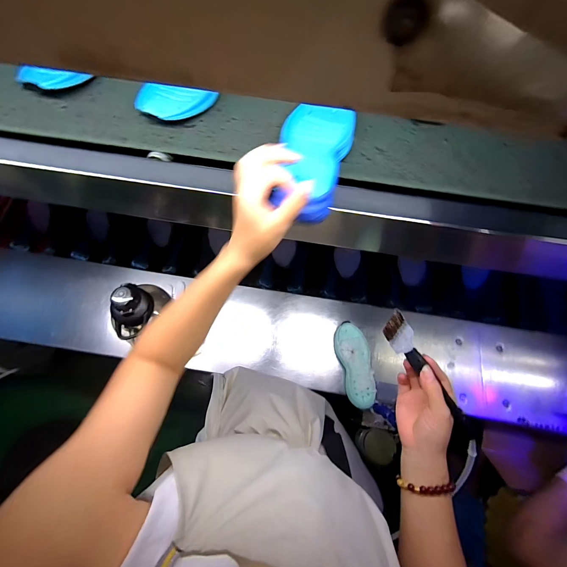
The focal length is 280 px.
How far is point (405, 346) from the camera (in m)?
0.345
